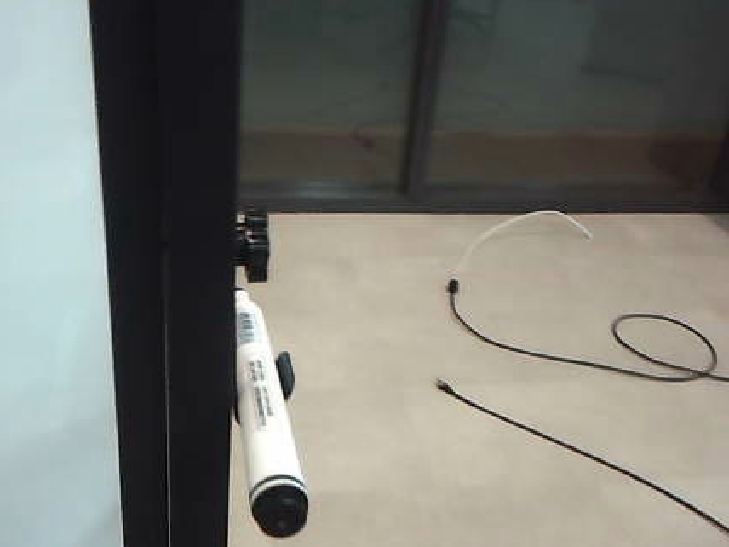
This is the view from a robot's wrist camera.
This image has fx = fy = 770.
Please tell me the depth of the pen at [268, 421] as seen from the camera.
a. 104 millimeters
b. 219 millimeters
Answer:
b.
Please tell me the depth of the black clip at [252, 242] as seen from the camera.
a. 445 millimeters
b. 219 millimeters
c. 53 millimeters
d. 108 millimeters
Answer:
b.
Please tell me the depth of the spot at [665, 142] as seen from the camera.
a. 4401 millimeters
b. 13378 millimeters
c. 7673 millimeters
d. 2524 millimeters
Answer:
d.
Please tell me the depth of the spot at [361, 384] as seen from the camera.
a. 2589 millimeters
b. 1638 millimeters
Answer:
b.
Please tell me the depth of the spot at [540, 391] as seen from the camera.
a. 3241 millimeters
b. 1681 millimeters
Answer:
b.
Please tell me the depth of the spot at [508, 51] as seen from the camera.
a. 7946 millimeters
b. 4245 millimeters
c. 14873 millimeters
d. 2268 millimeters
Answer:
d.
